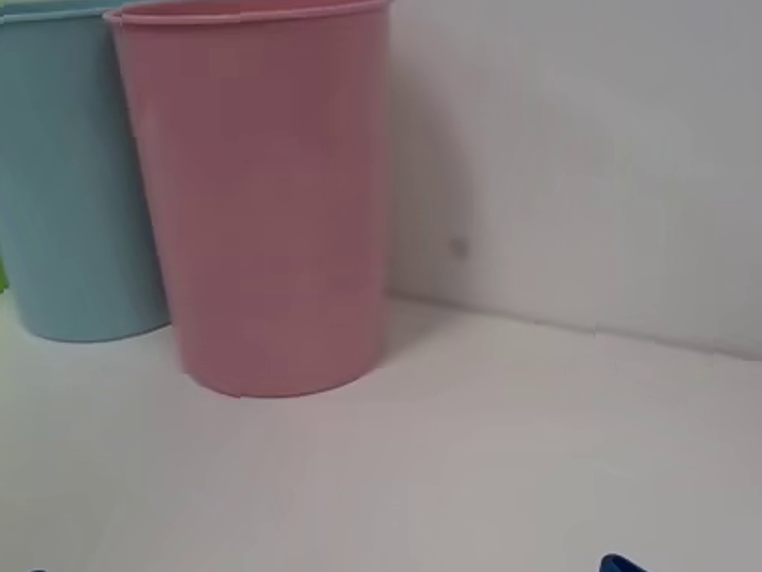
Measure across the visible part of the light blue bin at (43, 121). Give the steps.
True span ≈ 26.1 cm
Opposite edges: (26, 1), (64, 340)
Span in pixels = sqrt((64 - 26)^2 + (340 - 1)^2) = 341 px
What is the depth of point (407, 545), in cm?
34.8
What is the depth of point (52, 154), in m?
0.466
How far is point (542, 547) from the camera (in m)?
0.342
